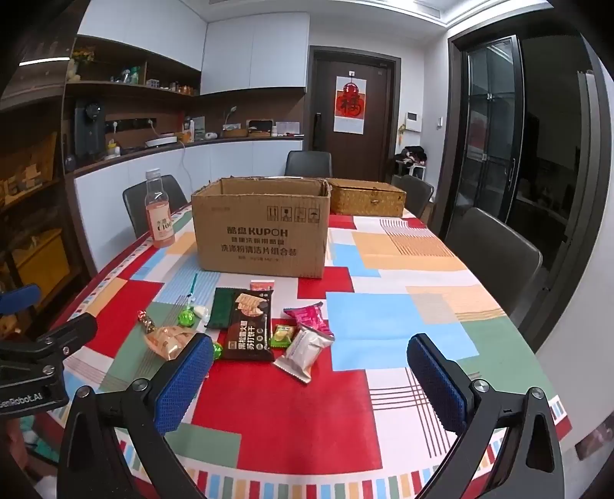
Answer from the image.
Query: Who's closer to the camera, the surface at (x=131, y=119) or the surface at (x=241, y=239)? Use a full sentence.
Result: When the surface at (x=131, y=119) and the surface at (x=241, y=239) are compared by distance to the camera, the closer is the surface at (x=241, y=239).
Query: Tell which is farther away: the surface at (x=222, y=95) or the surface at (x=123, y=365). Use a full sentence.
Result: Between the surface at (x=222, y=95) and the surface at (x=123, y=365), the object deeper in the scene is the surface at (x=222, y=95).
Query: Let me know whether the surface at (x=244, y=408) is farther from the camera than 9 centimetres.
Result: Yes
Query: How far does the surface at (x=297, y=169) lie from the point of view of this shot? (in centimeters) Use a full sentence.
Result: The depth of the surface at (x=297, y=169) is 180.7 centimetres.
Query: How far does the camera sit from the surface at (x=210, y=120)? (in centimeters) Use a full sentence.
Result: The camera's distance to the surface at (x=210, y=120) comes out to 202.2 centimetres.
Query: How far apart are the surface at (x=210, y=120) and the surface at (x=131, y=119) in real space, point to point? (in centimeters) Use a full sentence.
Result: The surface at (x=131, y=119) lies at a distance from the surface at (x=210, y=120) of about 100.2 centimetres.
